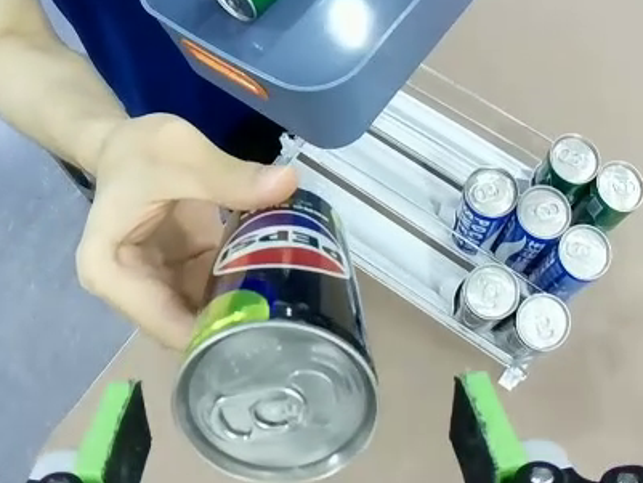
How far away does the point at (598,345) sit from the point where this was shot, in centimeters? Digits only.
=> 60.0
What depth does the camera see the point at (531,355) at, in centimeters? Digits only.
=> 55.3
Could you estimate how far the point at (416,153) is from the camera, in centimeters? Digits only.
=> 68.3
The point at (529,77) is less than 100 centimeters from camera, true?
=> yes
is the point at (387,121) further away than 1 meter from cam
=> no
